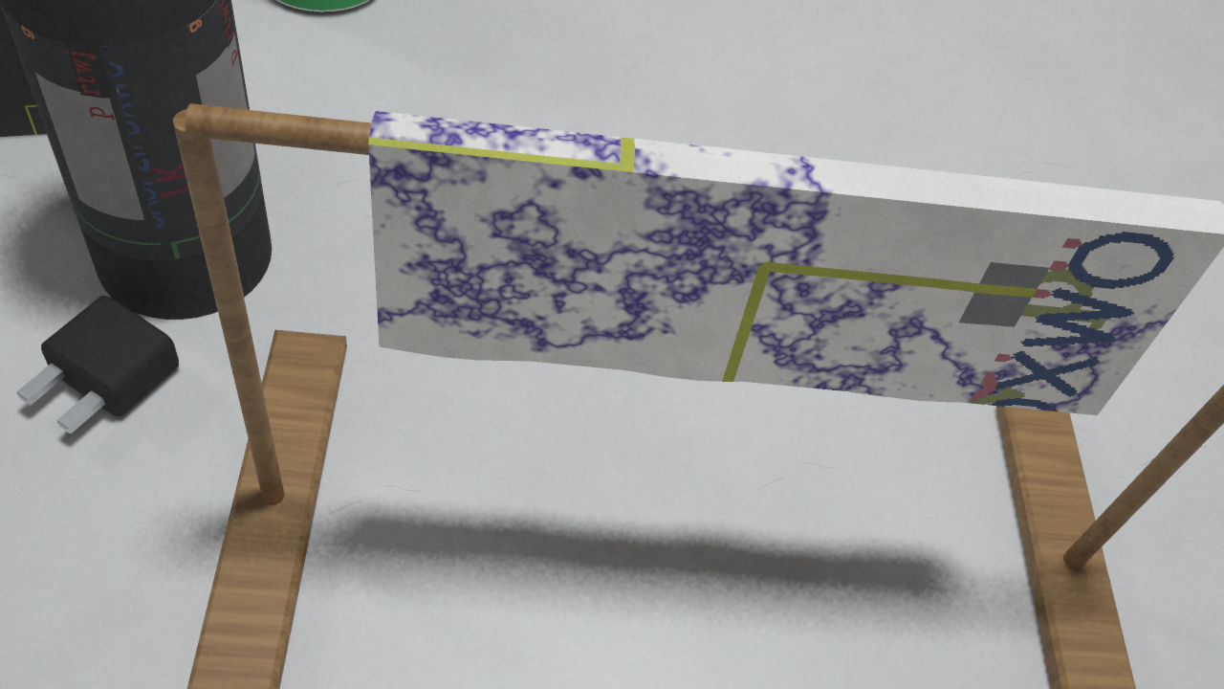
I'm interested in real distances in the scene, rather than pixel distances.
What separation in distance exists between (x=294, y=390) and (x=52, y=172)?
0.584ft

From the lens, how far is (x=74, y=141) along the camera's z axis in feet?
1.429

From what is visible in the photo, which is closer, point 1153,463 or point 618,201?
point 618,201

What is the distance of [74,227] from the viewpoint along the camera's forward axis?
1.770 feet

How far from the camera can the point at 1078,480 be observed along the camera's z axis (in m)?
0.509

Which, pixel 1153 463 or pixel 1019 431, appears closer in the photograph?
pixel 1153 463

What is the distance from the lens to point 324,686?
0.431 metres

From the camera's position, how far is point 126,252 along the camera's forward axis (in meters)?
0.482

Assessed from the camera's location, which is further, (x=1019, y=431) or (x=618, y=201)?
(x=1019, y=431)

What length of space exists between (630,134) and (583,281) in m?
0.295

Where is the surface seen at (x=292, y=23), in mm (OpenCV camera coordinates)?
(-171, -171, 638)

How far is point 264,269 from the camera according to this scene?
21.04 inches

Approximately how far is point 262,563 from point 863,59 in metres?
0.433

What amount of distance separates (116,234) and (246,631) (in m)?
0.167

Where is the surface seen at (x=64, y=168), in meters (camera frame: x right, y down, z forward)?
(-0.210, -0.067, 0.458)

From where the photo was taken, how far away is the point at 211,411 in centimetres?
49.2

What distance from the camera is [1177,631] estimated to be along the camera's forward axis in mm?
485
